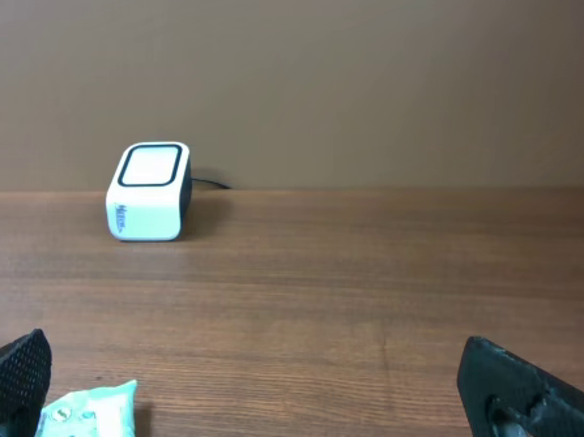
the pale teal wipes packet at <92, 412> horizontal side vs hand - Left.
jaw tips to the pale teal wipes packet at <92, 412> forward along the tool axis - 117 mm.
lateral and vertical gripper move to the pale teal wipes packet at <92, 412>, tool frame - Left by 105 mm / down by 165 mm.
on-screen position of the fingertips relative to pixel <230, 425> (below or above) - Above.
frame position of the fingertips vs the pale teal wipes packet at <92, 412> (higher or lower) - Higher.
